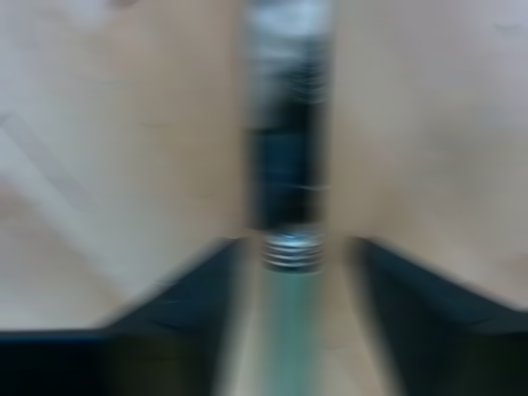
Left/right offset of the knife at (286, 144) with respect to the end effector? left by 7 mm
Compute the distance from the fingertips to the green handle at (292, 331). 22 mm
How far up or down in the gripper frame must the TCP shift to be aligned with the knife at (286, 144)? up by 36 mm
